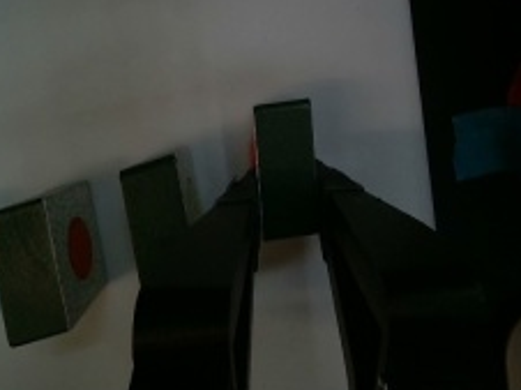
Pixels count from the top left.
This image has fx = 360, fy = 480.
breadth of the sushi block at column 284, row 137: 0.02 metres
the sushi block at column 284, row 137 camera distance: 0.12 metres
